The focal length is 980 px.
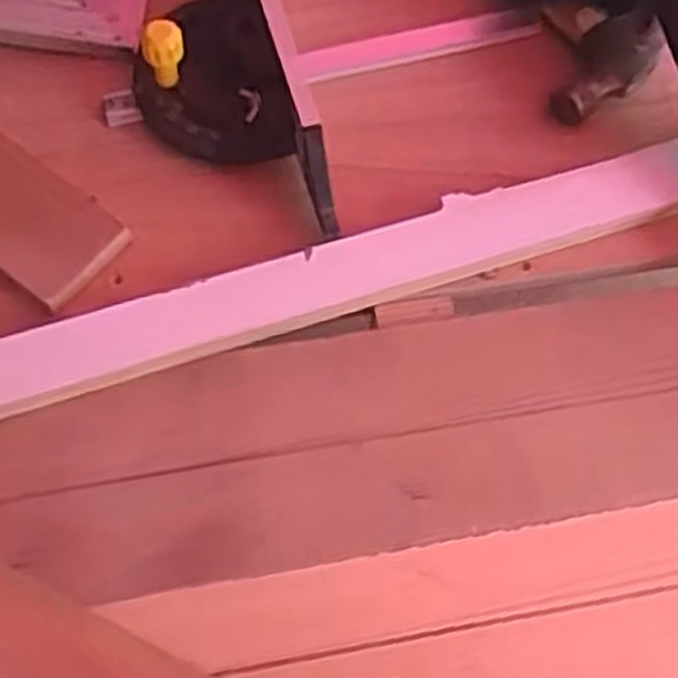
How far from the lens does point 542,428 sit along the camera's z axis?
604 mm

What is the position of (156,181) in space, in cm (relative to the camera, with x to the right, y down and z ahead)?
(-12.4, -10.7, 66.4)

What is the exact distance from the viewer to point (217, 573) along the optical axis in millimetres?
568

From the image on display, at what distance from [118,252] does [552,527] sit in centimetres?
32.1

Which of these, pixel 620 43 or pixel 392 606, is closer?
pixel 392 606

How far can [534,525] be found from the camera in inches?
22.95

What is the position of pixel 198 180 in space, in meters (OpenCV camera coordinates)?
(-0.095, -0.108, 0.663)

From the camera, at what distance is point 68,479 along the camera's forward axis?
59.2cm

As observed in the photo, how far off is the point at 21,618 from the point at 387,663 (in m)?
0.243

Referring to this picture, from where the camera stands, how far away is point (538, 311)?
0.627 meters

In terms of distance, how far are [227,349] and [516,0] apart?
0.328 metres

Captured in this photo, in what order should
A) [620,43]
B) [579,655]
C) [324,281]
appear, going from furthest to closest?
1. [620,43]
2. [324,281]
3. [579,655]

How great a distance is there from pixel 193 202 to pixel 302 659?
30.1 cm

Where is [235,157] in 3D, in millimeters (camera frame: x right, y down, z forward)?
(-70, -123, 658)

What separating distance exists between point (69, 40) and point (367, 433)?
1.150 ft

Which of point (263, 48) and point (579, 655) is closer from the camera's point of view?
point (579, 655)

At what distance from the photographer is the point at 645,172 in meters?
0.654

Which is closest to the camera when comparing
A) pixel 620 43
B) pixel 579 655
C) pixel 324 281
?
pixel 579 655

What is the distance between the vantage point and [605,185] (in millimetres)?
649

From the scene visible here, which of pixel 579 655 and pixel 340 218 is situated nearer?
pixel 579 655

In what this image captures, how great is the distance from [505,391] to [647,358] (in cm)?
9.6

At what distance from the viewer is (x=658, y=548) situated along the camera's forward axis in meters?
0.582

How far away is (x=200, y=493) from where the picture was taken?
1.933 ft
